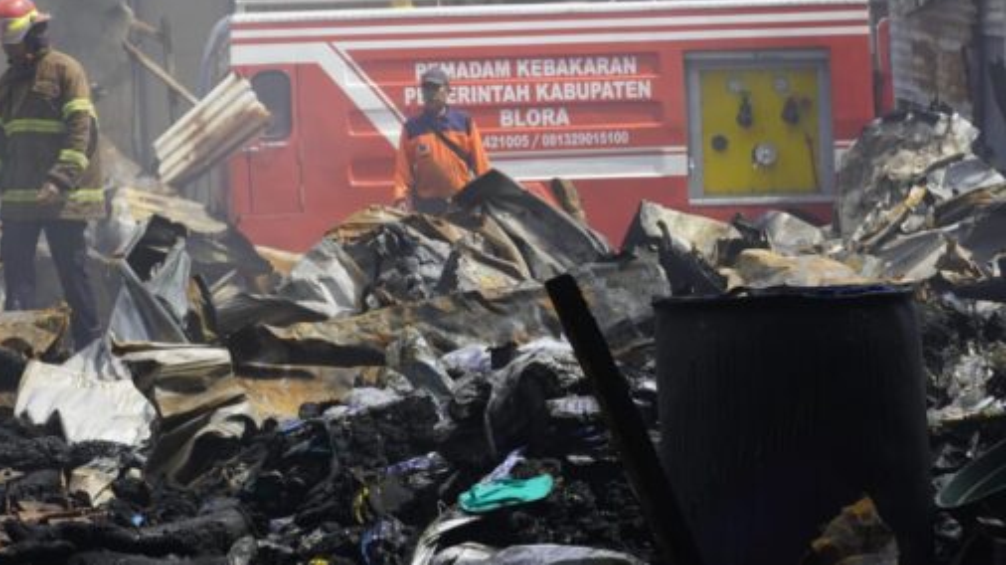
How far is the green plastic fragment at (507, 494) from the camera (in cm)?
1111.8
